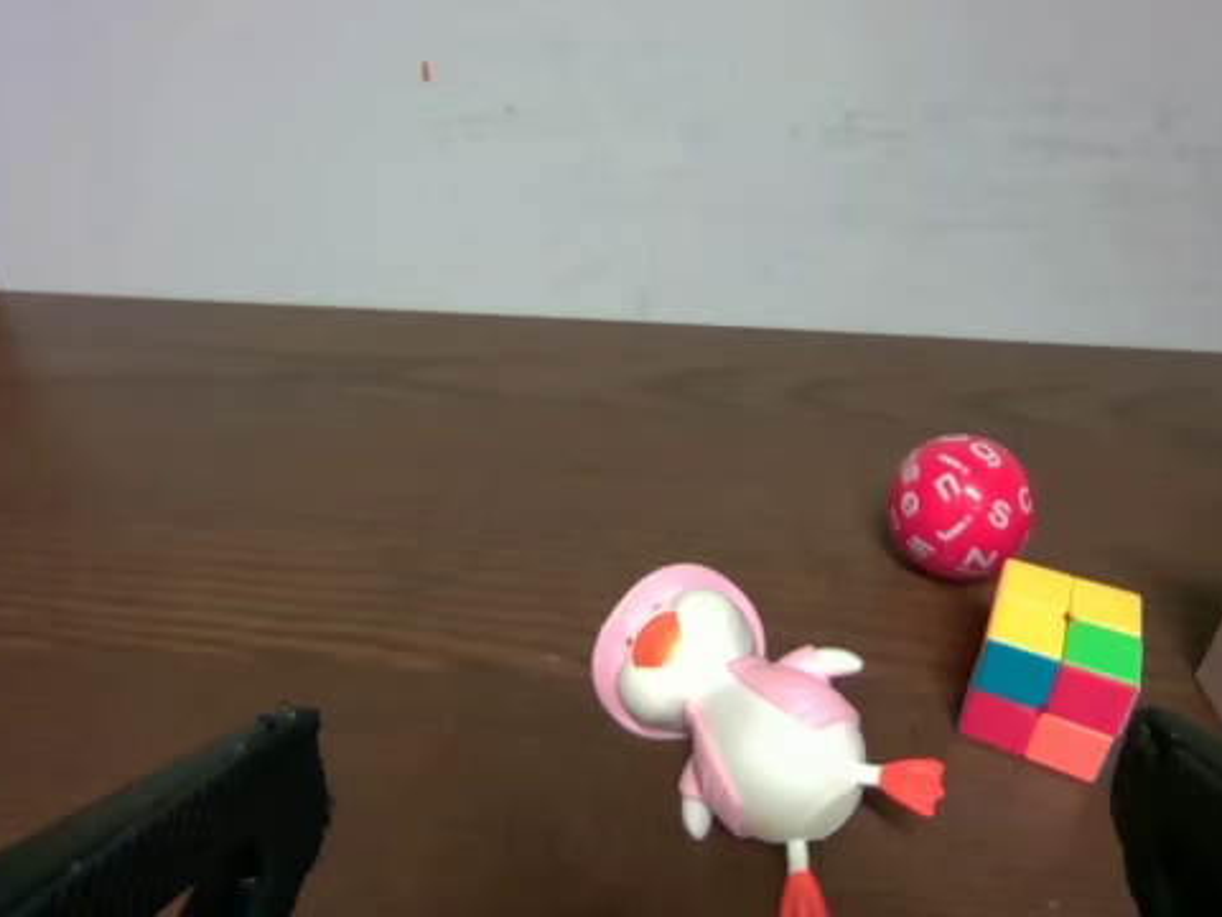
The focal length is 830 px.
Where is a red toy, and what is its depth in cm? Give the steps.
Location: (961, 500)
Edges: (889, 505), (1032, 505)
Size in the image = 1032 − 889 = 143 px
True size ≈ 5.9 cm
Depth = focal length × true size ÷ size in the image = 830 × 5.9 ÷ 143 = 34.2 cm
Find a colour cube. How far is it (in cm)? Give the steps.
Location: (1050, 699)
Edges: (1033, 760), (1084, 581)
Size in the image = √((1084 − 1033)² + (760 − 581)²) = 186 px
True size ≈ 6.6 cm
Depth = focal length × true size ÷ size in the image = 830 × 6.6 ÷ 186 = 29.5 cm
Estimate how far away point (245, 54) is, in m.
0.511
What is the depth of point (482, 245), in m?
0.579
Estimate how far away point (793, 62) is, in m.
0.510
